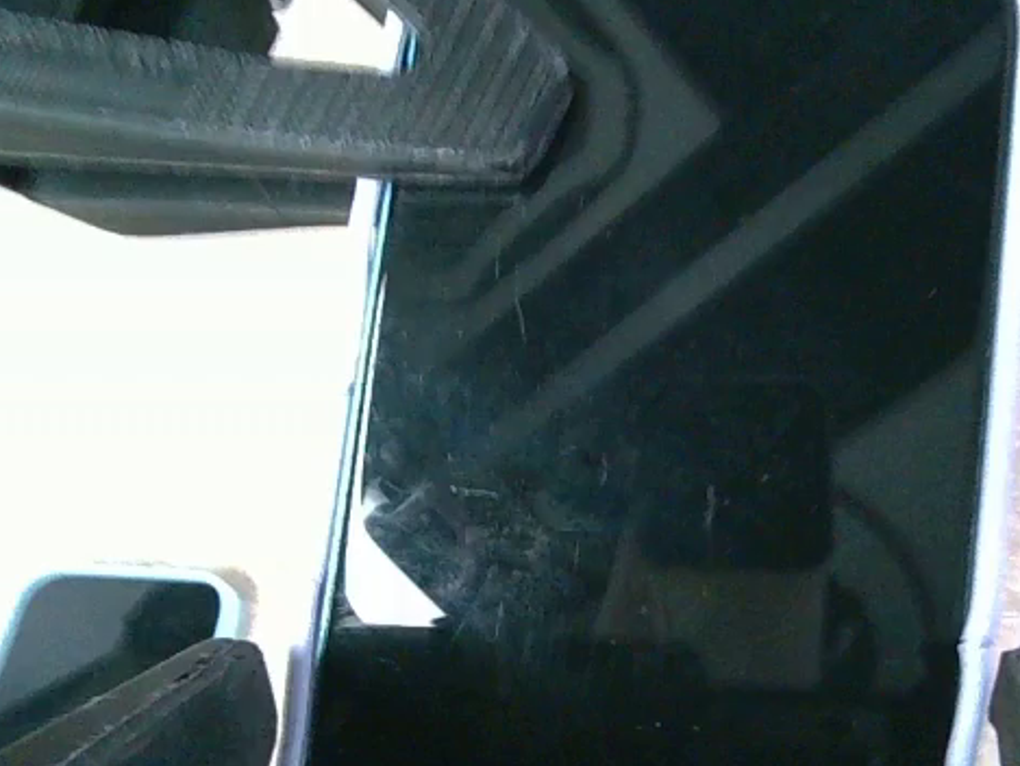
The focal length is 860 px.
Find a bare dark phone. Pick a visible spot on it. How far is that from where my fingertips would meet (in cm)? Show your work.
Where the fingertips would meet: at (630, 692), depth ≈ 9.6 cm
Bare dark phone: at (683, 368), depth ≈ 9.3 cm
Ahead = object depth - fingertip depth = 9.3 - 9.6 = -0.3 cm
Right of the fingertips ≈ 0.6 cm
Down from the fingertips ≈ -3.6 cm
Total distance = sqrt(ahead^2 + right^2 + down^2) = sqrt((-0.3)^2 + 0.6^2 + (-3.6)^2) = 3.7 cm
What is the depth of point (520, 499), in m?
0.093
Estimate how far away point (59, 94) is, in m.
0.086
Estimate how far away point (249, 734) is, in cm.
9.7
